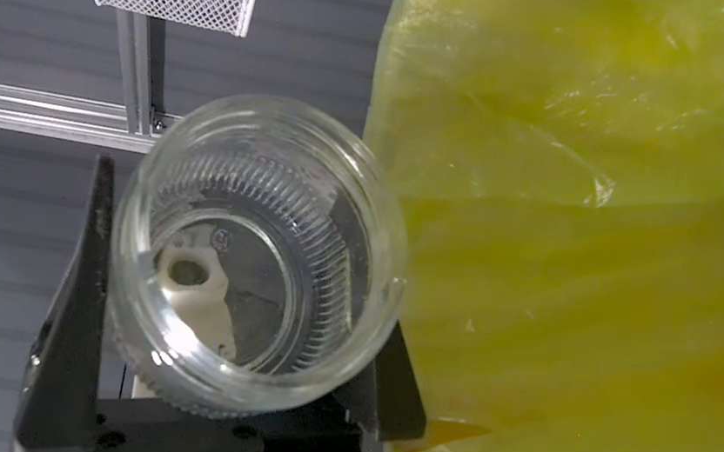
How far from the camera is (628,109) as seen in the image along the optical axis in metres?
0.264

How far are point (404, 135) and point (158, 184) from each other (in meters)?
0.155

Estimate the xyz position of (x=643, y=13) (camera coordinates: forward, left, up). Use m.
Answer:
(0.243, -0.106, 0.077)

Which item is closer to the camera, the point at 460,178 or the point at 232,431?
the point at 232,431

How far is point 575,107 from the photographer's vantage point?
0.868 feet

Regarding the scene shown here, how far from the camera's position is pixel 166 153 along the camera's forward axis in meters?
0.138

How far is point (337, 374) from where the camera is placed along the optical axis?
144mm

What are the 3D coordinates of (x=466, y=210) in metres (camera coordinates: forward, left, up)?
(0.268, -0.043, 0.007)

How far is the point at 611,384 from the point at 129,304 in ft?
0.570

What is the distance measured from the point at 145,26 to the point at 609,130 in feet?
1.526

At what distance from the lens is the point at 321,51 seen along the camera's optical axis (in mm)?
635

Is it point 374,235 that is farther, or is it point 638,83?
point 638,83

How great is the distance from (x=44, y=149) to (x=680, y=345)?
0.762 meters

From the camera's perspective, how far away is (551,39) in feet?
0.835

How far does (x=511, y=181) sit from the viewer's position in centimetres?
26.8

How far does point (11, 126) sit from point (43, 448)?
2.418ft

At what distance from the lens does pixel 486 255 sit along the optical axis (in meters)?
0.261

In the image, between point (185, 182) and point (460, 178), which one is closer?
point (185, 182)

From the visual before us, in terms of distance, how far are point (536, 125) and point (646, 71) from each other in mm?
45

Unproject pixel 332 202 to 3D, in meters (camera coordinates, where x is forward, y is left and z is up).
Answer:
(0.153, 0.009, 0.006)

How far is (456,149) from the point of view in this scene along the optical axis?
0.269 metres
